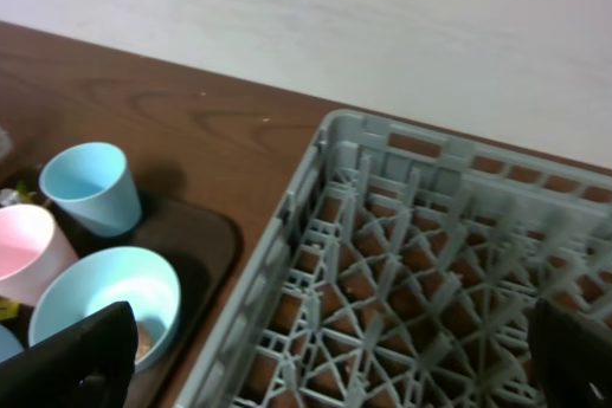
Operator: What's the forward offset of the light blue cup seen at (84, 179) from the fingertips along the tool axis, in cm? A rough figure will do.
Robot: 30 centimeters
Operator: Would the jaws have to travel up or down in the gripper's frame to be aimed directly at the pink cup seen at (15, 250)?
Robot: Down
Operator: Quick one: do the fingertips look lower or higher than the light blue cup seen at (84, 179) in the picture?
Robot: Lower
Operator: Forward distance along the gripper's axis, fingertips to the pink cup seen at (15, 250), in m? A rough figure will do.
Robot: 0.23 meters
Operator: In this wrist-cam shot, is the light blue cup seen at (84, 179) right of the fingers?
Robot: No
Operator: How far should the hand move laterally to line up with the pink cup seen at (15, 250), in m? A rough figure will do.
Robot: Left 0.30 meters
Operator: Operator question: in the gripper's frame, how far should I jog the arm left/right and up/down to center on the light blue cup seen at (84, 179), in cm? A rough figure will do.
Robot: Left 27 centimeters and down 8 centimeters
